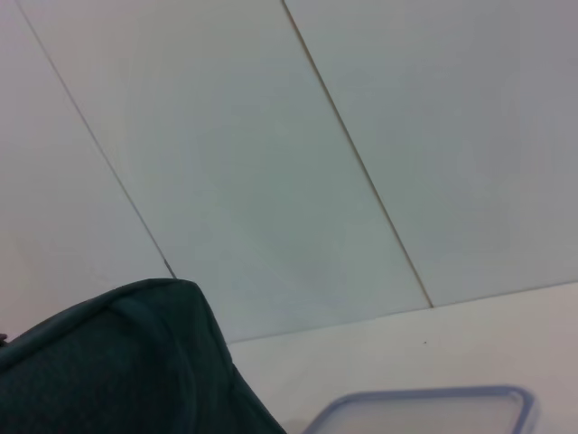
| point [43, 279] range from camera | 101.6 centimetres |
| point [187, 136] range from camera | 66.6 centimetres |
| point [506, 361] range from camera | 40.9 centimetres |
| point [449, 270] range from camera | 53.3 centimetres |
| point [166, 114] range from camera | 66.9 centimetres |
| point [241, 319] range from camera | 74.7 centimetres |
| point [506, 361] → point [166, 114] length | 46.9 centimetres |
